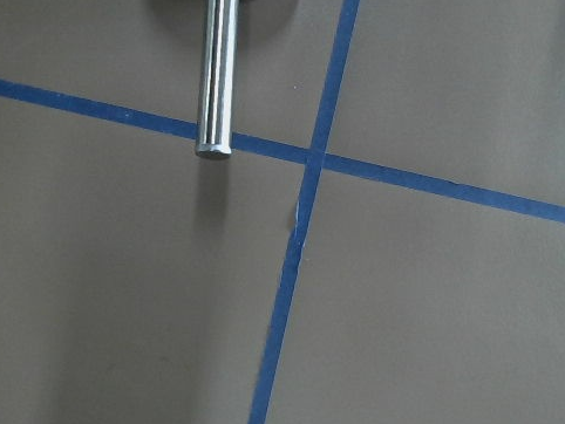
[request] What's the depth to the point at (243, 12)?
1. 295 centimeters
2. 143 centimeters
3. 69 centimeters
4. 34 centimeters
[reply] 4. 34 centimeters
[request] What's the depth to the point at (61, 399)?
1. 63 centimeters
2. 33 centimeters
[reply] 2. 33 centimeters
[request] What's the depth to the point at (272, 374)?
1. 33 centimeters
2. 22 centimeters
[reply] 1. 33 centimeters
[request] What's the depth to the point at (50, 375)?
1. 7 centimeters
2. 15 centimeters
3. 33 centimeters
4. 3 centimeters
[reply] 3. 33 centimeters
